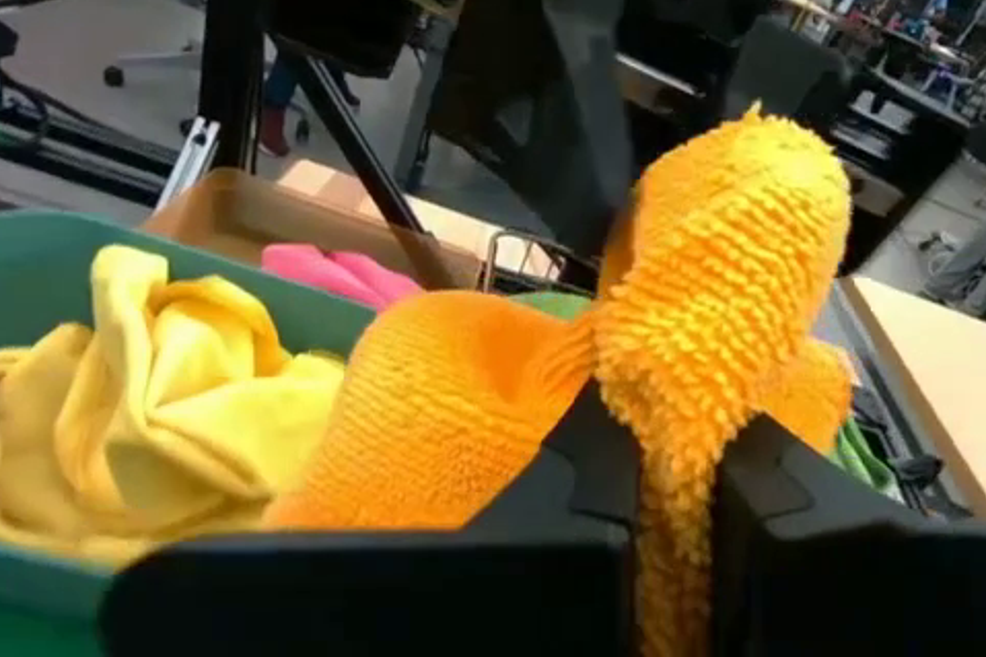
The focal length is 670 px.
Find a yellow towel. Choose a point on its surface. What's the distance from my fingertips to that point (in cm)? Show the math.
Where the fingertips would meet: at (635, 398), depth ~ 10.9 cm
Yellow towel: at (114, 439), depth ~ 27.5 cm
Ahead = object depth - fingertip depth = 27.5 - 10.9 = 16.6 cm
Right of the fingertips ~ -19.9 cm
Down from the fingertips ~ 4.6 cm
Total distance = sqrt(ahead**2 + right**2 + down**2) = sqrt(16.6**2 + (-19.9)**2 + 4.6**2) = 26.3 cm
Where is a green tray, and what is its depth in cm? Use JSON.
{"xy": [5, 598], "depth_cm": 32.4}
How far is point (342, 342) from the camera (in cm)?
43.8
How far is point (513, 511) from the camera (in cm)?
6.1
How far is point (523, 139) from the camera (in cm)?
16.0
